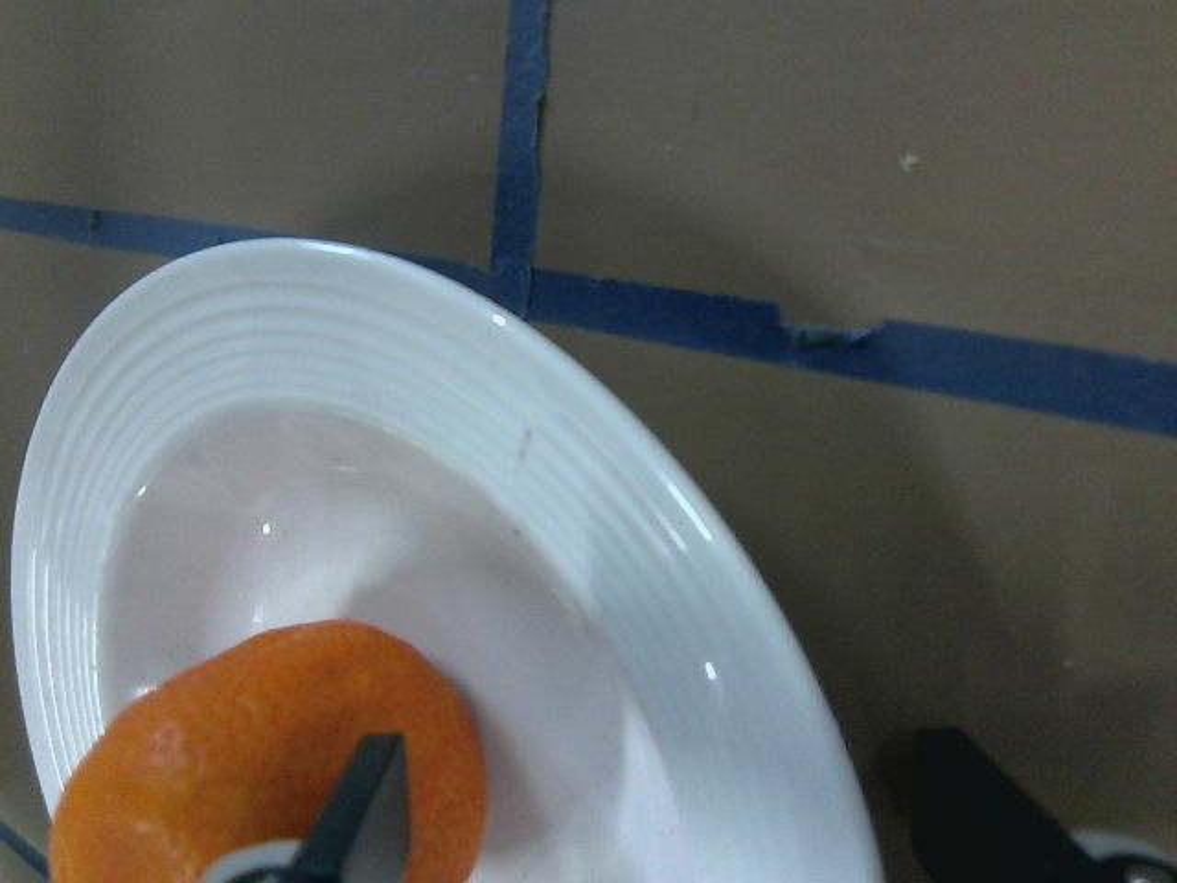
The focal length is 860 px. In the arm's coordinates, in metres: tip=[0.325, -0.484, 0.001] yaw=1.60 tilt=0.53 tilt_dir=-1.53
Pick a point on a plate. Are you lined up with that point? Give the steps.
Plate: at (297, 431)
Spot straight below the gripper: (655, 749)
Gap right in the picture ≈ -0.067 m
Gap up in the picture ≈ 0.060 m
Picture right, in the arm's axes = (cos(yaw), sin(yaw)) = (cos(1.60), sin(1.60)) = (-0.029, 1.000)
Picture up, in the arm's axes = (-sin(yaw), cos(yaw)) = (-1.000, -0.029)
Move = gap right * picture right + gap up * picture up = -0.067 * (-0.029, 1.000) + 0.060 * (-1.000, -0.029) = (-0.058, -0.069) m
New position = tip + move = (0.325, -0.484) + (-0.058, -0.069) = (0.267, -0.553) m
Length of the move = sqrt((-0.058)^2 + (-0.069)^2) = 0.090 m
Lined up (within 0.02 m)? 0.090 >= 0.02, so no
